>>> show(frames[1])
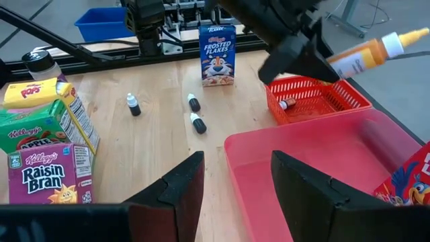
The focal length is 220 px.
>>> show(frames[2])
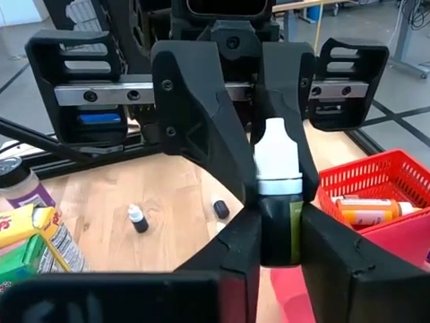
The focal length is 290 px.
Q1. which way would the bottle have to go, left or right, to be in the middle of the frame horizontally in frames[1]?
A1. Left.

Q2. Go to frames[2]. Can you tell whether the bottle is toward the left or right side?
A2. Right.

